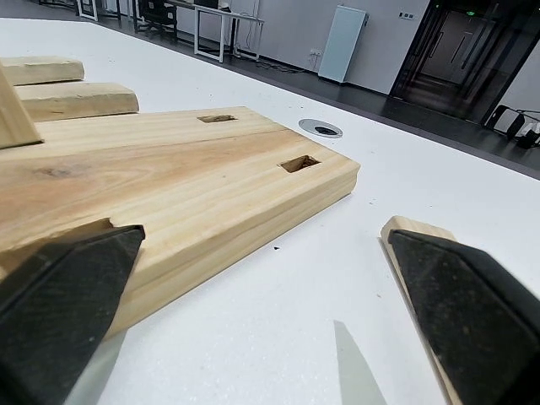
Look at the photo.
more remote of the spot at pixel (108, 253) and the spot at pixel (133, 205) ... The spot at pixel (133, 205)
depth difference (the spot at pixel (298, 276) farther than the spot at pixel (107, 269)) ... 5.5cm
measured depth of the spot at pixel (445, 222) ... 20.4cm
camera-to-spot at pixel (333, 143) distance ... 29.3cm
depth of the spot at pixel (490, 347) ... 5.4cm
